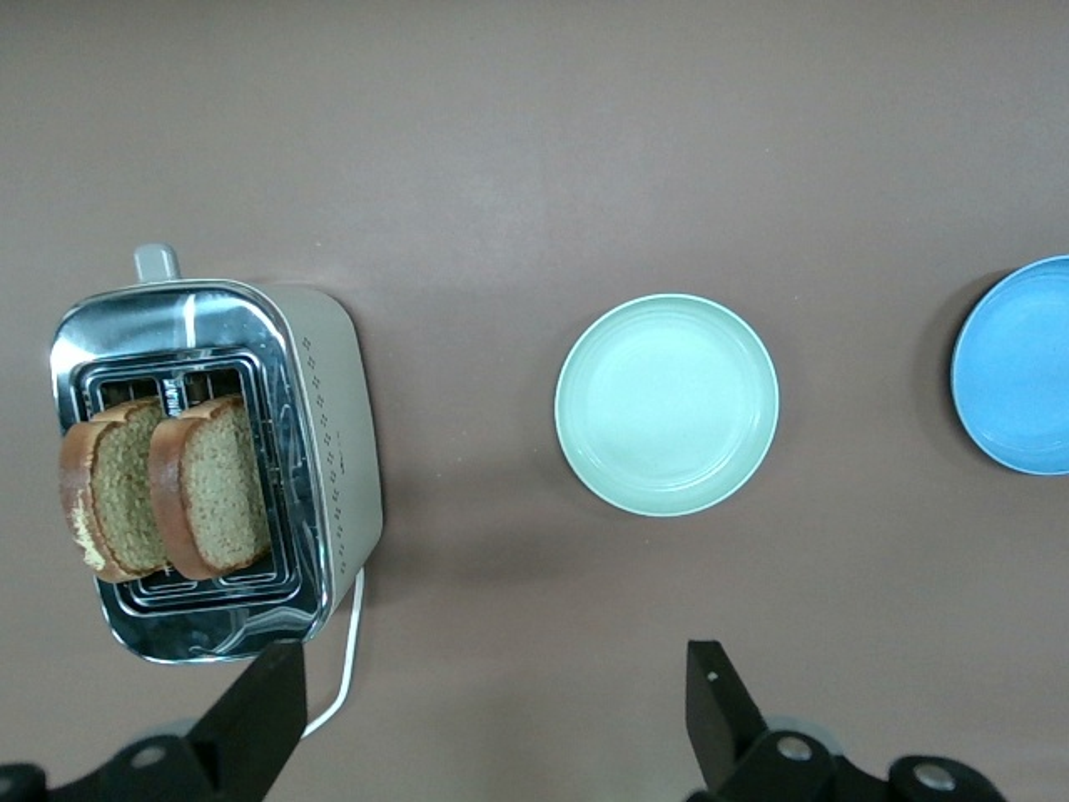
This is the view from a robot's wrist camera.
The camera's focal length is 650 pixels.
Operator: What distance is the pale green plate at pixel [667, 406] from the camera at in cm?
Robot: ~58.9 centimeters
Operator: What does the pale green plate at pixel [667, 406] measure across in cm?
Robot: ~20.0 centimeters
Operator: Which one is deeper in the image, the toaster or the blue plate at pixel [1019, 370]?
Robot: The blue plate
